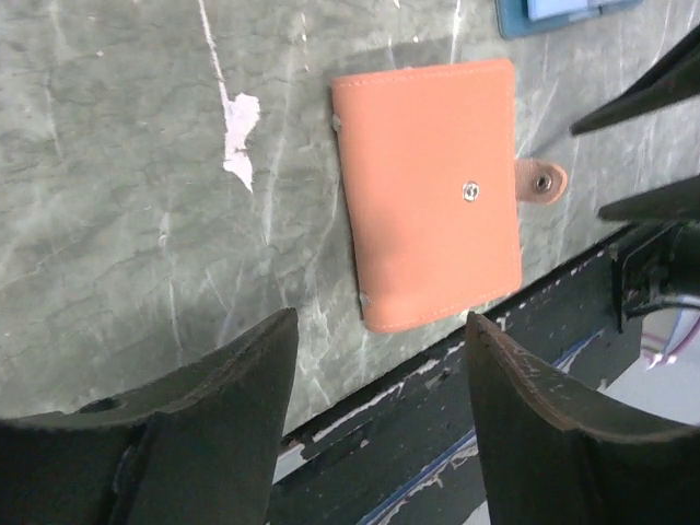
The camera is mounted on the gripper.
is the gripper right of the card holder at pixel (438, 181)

no

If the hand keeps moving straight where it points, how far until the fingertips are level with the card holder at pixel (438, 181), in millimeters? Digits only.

71

